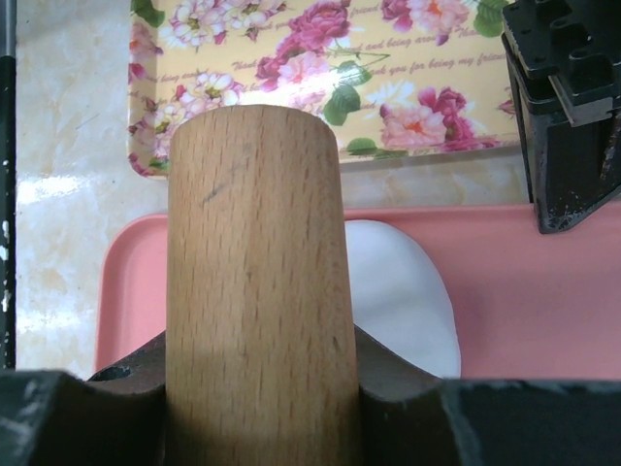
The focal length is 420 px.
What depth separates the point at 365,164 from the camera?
0.754 ft

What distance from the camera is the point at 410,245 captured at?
20.1cm

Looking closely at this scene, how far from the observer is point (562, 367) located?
197 mm

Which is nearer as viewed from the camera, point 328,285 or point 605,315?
point 328,285

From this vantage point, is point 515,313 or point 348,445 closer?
point 348,445

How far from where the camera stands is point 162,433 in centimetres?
6.5

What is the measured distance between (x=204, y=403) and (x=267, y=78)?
215 millimetres

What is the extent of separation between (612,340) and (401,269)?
0.10 meters

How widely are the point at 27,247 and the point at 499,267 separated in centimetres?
28.4

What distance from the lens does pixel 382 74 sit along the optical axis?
0.23 metres

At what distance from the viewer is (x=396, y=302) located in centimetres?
20.6

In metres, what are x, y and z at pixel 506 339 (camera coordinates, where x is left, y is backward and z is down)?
(-0.091, -0.203, 0.050)

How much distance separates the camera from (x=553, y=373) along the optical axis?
0.647 feet

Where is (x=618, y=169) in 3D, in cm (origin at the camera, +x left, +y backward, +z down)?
(-11.7, -16.7, -2.4)

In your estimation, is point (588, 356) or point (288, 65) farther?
point (288, 65)

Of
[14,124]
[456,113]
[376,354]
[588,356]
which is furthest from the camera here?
[14,124]

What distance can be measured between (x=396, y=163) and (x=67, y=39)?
245 mm

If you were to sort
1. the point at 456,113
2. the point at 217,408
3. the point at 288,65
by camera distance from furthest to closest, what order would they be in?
1. the point at 288,65
2. the point at 456,113
3. the point at 217,408

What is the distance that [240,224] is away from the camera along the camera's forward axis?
67 millimetres

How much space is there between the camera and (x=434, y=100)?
224 millimetres

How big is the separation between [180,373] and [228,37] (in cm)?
23.7

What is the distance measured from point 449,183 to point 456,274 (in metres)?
0.05

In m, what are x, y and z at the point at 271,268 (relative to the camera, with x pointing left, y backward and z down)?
(0.006, -0.067, 0.006)
